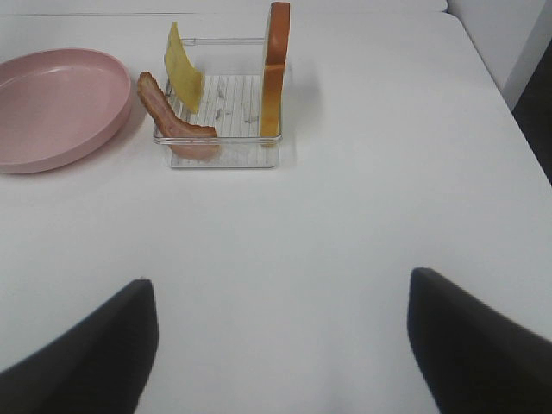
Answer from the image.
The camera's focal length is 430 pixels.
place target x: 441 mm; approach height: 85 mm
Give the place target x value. 441 mm
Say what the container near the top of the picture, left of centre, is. It is a small wire basket.
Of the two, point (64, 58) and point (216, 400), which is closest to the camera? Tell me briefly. Point (216, 400) is nearer.
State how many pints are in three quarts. There are six pints in three quarts.
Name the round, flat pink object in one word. Plate
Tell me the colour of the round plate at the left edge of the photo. The plate is pink.
